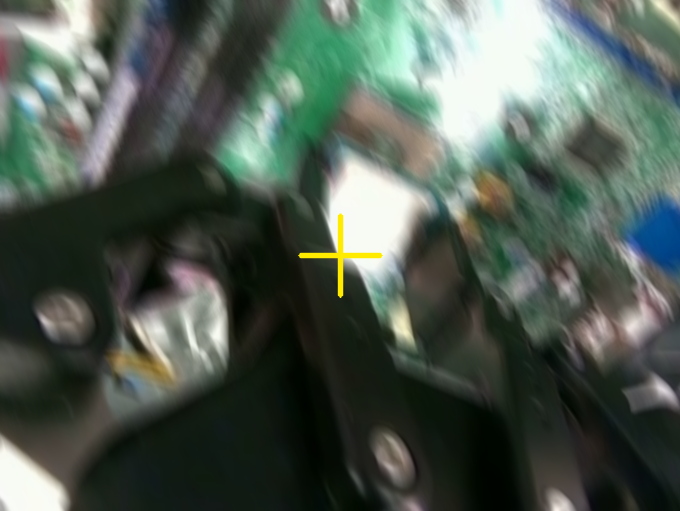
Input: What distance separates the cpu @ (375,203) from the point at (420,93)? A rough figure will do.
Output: 2in.
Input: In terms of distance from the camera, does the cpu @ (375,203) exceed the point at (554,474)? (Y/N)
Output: Y.
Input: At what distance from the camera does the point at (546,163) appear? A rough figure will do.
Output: 7in.
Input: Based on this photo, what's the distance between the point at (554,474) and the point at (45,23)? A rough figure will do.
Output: 6in.
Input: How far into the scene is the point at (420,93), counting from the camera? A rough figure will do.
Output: 7in.
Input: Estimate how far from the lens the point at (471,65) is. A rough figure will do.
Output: 7in.
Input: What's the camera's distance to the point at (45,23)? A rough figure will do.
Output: 5in.
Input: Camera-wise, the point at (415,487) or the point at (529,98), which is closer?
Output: The point at (415,487).
